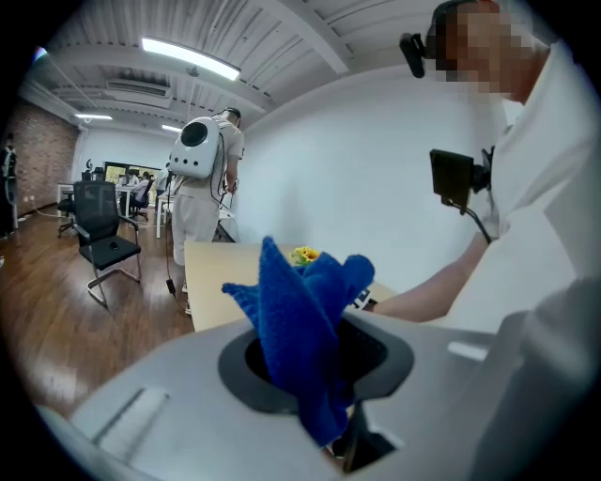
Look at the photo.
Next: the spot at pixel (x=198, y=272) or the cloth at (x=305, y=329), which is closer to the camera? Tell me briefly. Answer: The cloth at (x=305, y=329), it seems.
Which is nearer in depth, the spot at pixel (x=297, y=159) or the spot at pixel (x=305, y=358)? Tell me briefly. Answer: Looks like the spot at pixel (x=305, y=358).
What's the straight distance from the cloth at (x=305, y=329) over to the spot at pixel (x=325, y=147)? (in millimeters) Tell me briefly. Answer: approx 1475mm
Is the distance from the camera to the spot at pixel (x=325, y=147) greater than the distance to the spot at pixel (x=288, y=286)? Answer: Yep.
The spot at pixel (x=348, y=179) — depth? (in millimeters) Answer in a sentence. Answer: The depth is 1057mm.
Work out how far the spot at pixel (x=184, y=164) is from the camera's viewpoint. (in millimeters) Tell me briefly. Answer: Maybe 670mm.
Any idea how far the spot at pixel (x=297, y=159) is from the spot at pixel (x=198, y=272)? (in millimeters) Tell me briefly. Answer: approx 1462mm
